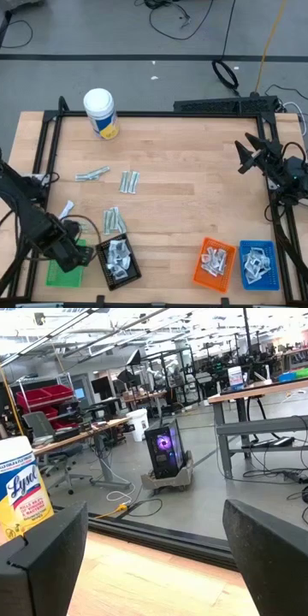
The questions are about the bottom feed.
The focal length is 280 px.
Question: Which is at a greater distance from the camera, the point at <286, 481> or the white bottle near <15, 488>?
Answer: the point at <286, 481>

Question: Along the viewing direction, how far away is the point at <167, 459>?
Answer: 2.59m

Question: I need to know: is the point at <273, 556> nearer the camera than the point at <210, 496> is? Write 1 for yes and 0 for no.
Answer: 1

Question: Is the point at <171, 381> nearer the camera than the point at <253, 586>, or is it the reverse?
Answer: the point at <253, 586>

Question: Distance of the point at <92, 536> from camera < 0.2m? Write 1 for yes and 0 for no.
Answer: 0

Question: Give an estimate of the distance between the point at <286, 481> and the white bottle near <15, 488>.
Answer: 2.34m

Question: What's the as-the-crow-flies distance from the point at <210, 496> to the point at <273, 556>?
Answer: 2.39m

